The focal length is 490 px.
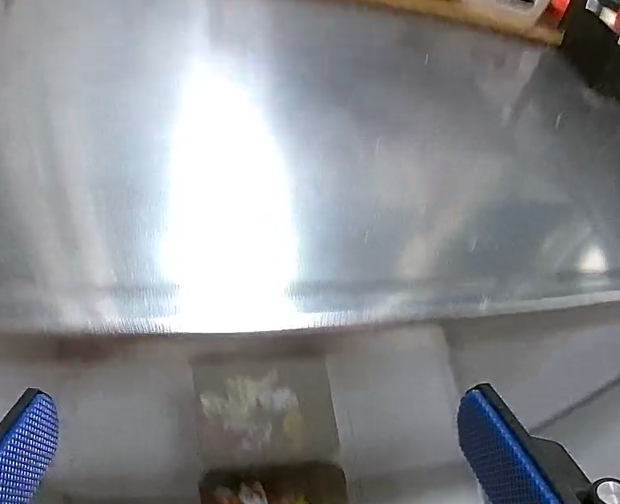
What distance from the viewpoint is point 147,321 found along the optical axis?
20.9 centimetres

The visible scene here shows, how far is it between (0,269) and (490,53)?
0.476 metres

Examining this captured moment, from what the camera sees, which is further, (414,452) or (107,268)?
(414,452)

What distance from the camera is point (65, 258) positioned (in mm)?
216

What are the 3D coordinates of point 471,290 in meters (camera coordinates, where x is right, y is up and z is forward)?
(0.090, -0.021, 0.261)

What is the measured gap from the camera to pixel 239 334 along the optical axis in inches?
8.65

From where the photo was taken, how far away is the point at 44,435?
3.79 inches

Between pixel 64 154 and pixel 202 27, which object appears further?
pixel 202 27

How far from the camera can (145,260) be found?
0.227 m

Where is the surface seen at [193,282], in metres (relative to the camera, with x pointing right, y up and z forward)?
(-0.055, -0.014, 0.226)

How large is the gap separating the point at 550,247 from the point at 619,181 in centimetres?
15.6

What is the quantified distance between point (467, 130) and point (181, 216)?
228 mm

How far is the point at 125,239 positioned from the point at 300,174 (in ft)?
0.355

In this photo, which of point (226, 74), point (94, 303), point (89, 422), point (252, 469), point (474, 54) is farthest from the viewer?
point (252, 469)

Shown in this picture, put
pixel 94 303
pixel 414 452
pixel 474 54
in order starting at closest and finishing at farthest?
pixel 94 303 < pixel 474 54 < pixel 414 452

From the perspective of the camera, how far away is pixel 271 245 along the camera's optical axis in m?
0.249

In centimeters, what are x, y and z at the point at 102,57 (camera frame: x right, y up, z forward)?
(-14.9, 14.5, 31.8)

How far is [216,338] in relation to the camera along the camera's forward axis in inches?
8.54

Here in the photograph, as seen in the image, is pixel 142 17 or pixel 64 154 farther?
pixel 142 17

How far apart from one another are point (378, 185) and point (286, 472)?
512mm

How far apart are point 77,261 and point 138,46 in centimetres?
20.0

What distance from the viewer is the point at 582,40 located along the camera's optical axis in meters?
0.481

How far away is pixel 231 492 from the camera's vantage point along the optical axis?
2.074ft
